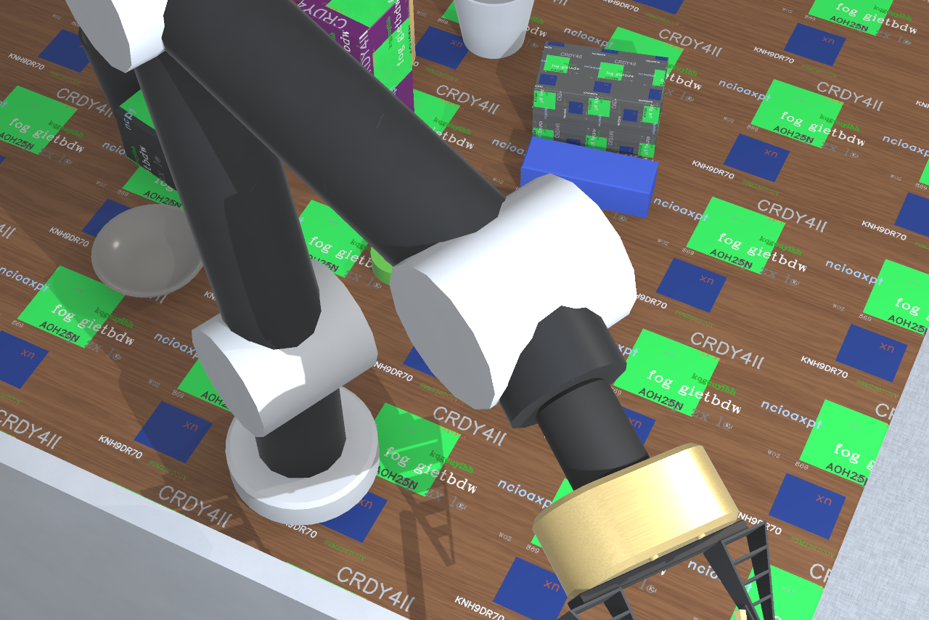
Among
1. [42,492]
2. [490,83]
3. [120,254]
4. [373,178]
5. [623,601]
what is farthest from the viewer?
[490,83]

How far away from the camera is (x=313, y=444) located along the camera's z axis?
127.1 centimetres

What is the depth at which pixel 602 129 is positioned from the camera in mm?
1533

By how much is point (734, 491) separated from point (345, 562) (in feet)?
1.085

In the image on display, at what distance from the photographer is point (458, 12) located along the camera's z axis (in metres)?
1.600

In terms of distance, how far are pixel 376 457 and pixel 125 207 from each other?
0.386 metres

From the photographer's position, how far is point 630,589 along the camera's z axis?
4.214 ft

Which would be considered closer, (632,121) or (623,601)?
(623,601)

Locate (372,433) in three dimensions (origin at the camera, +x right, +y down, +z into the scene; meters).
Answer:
(-0.077, 0.103, 1.332)

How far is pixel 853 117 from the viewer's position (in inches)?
62.23

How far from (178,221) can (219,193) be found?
0.441 m

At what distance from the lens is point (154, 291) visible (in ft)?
4.775

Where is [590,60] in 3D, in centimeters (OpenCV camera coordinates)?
(12.1, -23.9, 152.6)

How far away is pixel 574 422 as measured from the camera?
2.866 ft

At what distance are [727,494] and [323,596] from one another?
11.00 inches

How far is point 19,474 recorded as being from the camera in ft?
3.505
